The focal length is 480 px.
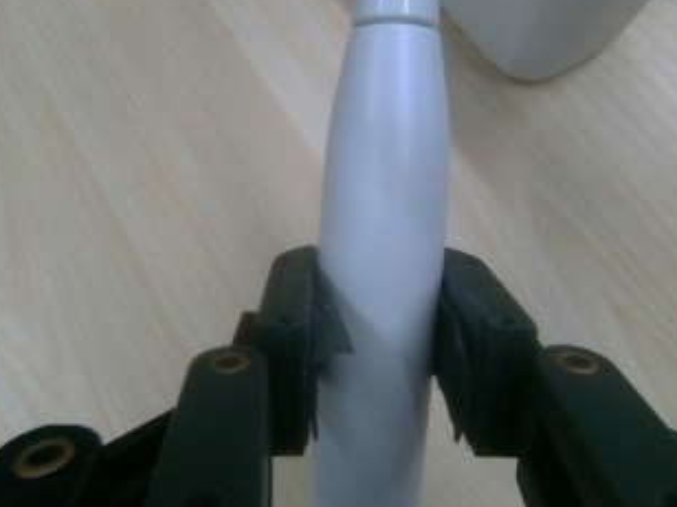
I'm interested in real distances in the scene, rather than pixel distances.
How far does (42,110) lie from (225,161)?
0.08 m

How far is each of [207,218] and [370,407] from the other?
0.405ft

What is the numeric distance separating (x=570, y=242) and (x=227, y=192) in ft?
0.45

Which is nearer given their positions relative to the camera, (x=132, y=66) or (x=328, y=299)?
(x=328, y=299)

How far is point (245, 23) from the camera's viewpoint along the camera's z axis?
21.1 centimetres

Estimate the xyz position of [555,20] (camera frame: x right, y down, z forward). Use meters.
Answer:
(0.079, -0.085, 0.175)

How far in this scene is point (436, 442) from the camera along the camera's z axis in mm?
170

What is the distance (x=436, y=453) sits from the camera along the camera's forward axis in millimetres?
169

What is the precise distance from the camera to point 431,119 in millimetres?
85

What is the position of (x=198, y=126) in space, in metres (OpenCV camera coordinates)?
(-0.059, -0.053, 0.198)

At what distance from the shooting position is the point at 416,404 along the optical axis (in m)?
0.09

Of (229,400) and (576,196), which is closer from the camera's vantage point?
(229,400)

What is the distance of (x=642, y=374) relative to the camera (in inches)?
7.03

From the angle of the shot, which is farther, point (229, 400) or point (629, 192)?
point (629, 192)

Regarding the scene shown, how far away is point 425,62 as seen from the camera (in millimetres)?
85

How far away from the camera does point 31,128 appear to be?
0.20m

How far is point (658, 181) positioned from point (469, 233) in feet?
0.27
